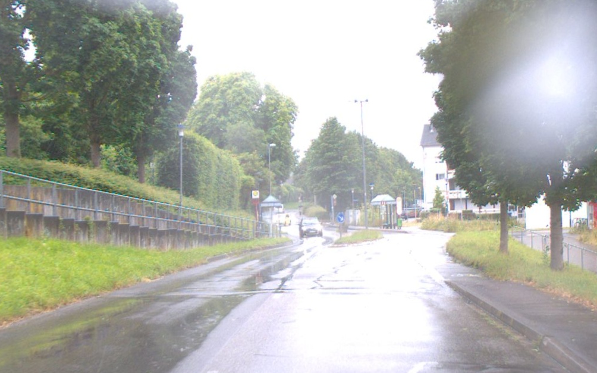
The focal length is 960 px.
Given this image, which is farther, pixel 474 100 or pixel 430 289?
pixel 474 100

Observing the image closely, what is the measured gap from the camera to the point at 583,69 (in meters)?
9.19

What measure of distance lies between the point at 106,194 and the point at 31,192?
6307 mm

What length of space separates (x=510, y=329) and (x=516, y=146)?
1374 cm

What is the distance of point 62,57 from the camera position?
29.6 metres

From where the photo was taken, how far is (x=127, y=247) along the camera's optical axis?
91.5ft

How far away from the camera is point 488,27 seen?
23733 mm

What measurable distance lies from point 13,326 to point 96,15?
16.6 m

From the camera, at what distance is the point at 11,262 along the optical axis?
17512mm

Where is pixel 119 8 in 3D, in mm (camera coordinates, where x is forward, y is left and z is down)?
(29524, 5379, -5120)

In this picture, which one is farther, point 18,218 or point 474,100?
point 474,100

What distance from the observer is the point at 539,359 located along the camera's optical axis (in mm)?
9938

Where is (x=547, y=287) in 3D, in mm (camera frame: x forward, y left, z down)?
(17446, -4601, 1776)

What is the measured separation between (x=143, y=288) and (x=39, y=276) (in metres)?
3.07

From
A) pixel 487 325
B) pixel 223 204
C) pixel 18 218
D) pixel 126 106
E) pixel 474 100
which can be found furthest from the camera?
pixel 223 204

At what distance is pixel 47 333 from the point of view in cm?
1565

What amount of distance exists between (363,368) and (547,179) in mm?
18413

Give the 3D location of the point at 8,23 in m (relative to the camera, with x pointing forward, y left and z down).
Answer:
(30.22, 8.87, -4.76)

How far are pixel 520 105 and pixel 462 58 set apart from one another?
2.41 m

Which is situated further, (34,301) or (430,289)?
(430,289)

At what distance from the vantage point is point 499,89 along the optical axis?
23.8 m

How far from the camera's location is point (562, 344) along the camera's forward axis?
1033 centimetres

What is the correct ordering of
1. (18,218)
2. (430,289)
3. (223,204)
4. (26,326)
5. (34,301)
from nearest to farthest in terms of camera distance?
1. (26,326)
2. (34,301)
3. (430,289)
4. (18,218)
5. (223,204)
